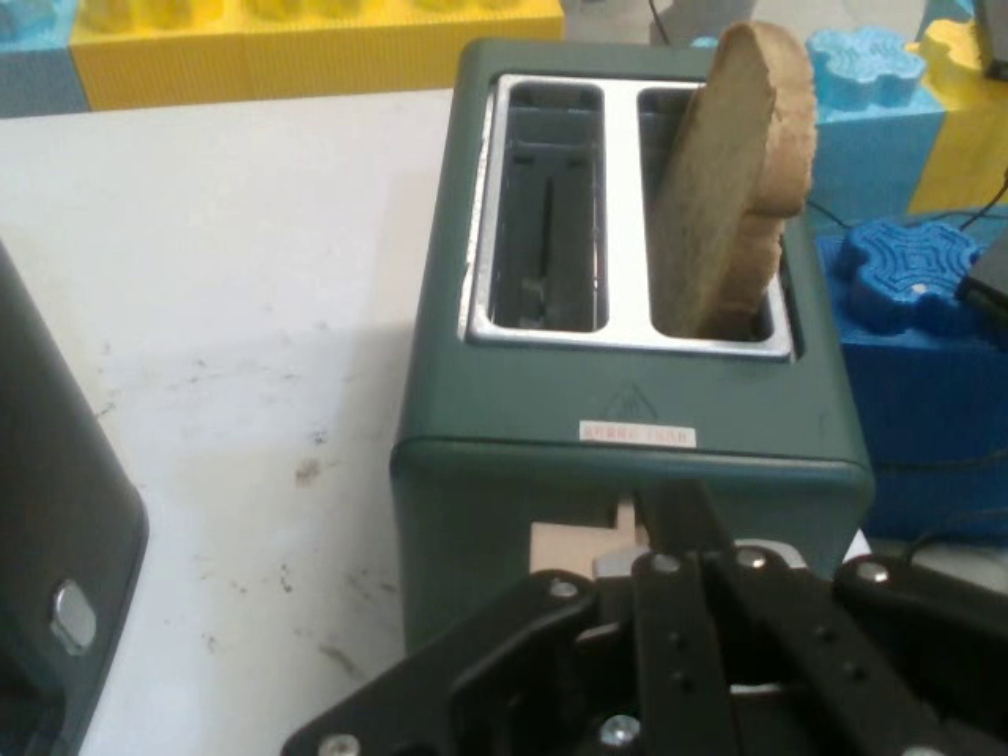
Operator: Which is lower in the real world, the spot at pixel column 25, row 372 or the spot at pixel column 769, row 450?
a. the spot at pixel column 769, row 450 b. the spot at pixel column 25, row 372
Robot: b
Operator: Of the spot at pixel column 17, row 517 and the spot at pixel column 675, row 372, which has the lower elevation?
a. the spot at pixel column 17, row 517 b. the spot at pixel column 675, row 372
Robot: a
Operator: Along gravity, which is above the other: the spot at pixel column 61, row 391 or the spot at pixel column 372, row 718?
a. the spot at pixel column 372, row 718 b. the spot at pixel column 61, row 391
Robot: a
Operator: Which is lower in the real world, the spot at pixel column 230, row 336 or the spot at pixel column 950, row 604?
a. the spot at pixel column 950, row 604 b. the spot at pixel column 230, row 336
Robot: b
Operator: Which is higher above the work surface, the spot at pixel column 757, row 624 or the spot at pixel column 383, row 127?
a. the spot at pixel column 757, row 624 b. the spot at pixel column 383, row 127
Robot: a
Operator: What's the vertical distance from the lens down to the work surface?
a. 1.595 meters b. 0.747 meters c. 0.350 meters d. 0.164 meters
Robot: c
